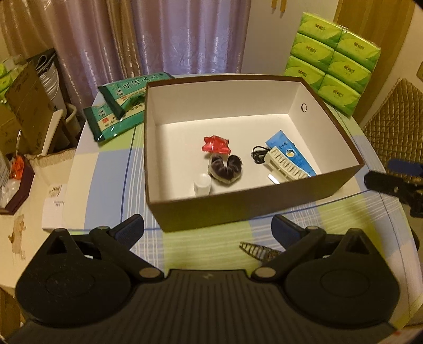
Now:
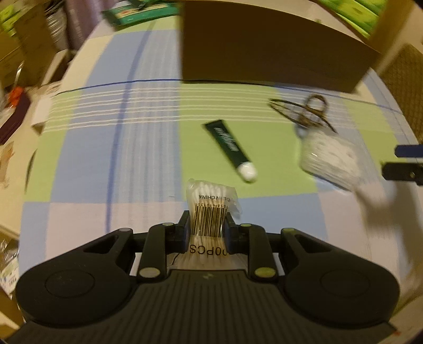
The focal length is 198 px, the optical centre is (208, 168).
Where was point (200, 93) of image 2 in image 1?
[181, 243]
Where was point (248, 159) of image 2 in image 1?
hidden
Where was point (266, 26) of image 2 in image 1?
[232, 200]
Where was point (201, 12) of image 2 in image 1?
[167, 206]
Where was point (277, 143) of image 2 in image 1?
hidden
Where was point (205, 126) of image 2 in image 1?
hidden
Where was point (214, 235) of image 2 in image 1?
out of view
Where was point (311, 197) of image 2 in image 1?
hidden
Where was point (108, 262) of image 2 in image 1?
on the gripper
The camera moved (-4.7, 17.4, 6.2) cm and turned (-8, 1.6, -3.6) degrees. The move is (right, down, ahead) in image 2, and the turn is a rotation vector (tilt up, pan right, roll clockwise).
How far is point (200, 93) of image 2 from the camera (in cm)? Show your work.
Same point in image 1: (181, 243)
Lens distortion: too large to triangulate
Depth: about 24.9 cm
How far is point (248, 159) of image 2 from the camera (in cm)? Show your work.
Same point in image 1: hidden, so can't triangulate
Depth: about 19.6 cm
